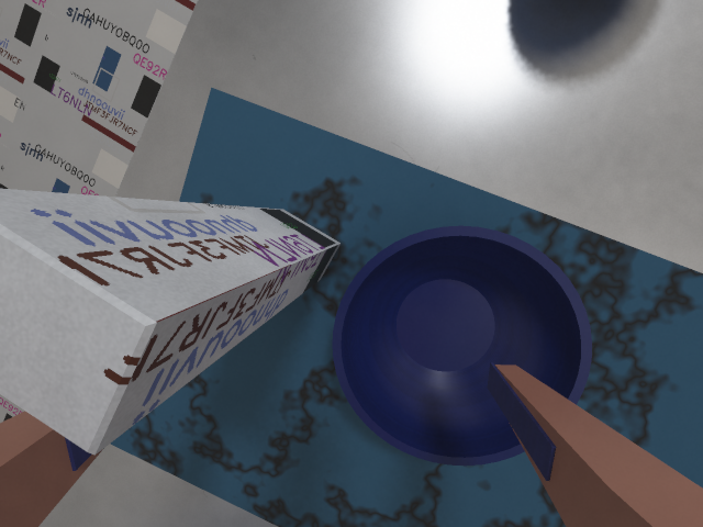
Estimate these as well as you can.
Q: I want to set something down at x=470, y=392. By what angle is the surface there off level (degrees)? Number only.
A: 41
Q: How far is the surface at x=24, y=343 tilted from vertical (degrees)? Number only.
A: 90
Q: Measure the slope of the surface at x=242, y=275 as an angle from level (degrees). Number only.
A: 90
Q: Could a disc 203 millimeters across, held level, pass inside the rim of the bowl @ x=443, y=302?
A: nope
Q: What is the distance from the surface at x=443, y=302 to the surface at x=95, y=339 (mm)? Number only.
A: 158
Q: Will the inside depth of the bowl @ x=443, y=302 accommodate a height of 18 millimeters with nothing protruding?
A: yep
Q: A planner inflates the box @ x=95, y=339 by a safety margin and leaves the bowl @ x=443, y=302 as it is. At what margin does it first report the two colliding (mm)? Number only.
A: 17
